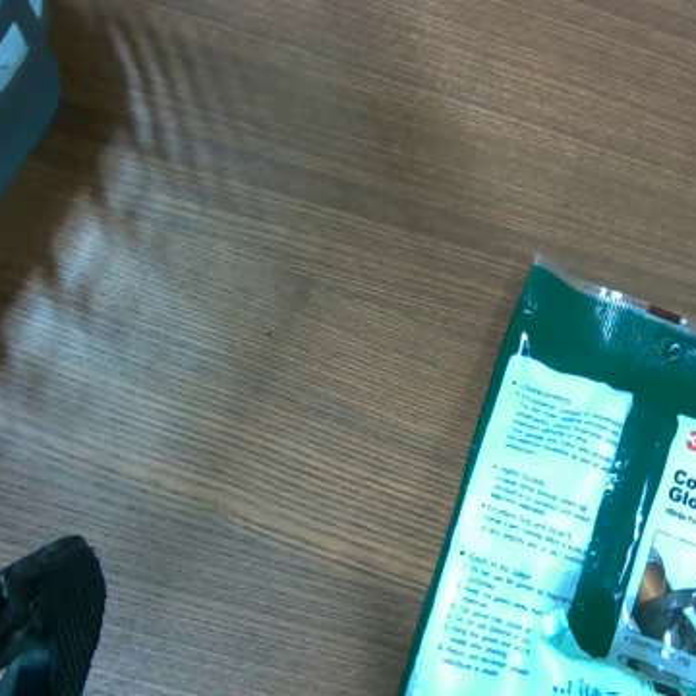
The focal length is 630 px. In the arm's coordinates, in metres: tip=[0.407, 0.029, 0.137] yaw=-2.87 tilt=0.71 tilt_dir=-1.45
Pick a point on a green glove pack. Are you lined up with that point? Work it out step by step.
Green glove pack: pixel (633, 490)
Spot straight below the gripper: (378, 530)
Offset right in the image ≈ 0.095 m
Offset up in the image ≈ 0.016 m
Image right, in the arm's axes = (cos(yaw), sin(yaw)) = (cos(-2.87), sin(-2.87)) = (-0.963, -0.268)
Image up, in the arm's axes = (-sin(yaw), cos(yaw)) = (0.268, -0.963)
Move = offset right × image right + offset up × image up = 0.095 × (-0.963, -0.268) + 0.016 × (0.268, -0.963) = (-0.087, -0.041) m
Goal = tip + move = (0.407, 0.029) + (-0.087, -0.041) = (0.320, -0.012) m
Length of the move = √((-0.087)² + (-0.041)²) = 0.096 m
Lined up (within 0.02 m)? 0.096 ≥ 0.02, so no
